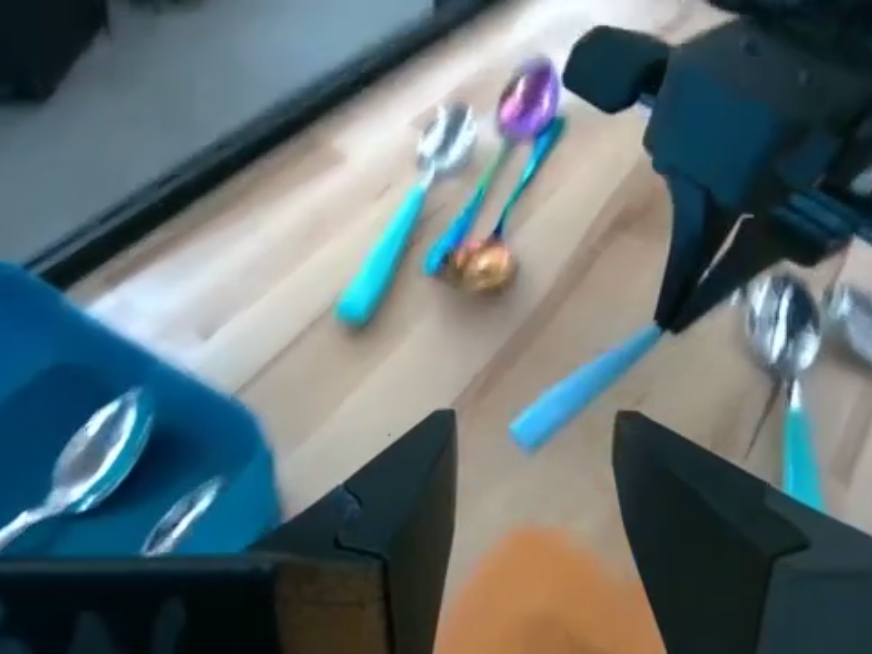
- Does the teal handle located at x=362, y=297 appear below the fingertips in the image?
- no
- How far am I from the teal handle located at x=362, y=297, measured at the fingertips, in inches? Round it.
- 9 in
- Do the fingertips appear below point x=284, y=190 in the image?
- yes
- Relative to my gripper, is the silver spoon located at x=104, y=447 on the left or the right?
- left
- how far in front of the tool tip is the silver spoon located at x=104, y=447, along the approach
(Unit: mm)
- 135 mm
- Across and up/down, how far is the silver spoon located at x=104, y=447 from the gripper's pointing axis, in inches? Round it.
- left: 7 in / down: 3 in
